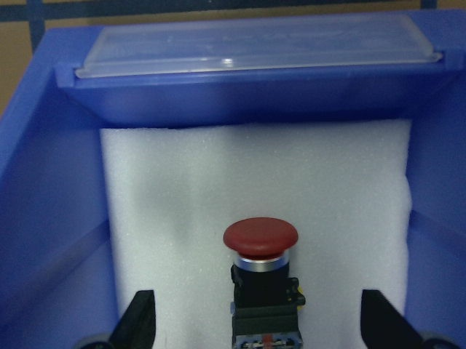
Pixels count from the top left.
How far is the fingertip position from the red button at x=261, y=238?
approximately 0.027 m
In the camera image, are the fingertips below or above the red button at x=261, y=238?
below
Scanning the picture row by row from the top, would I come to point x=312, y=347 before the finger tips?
no
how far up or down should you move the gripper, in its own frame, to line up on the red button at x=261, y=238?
up 0.026 m
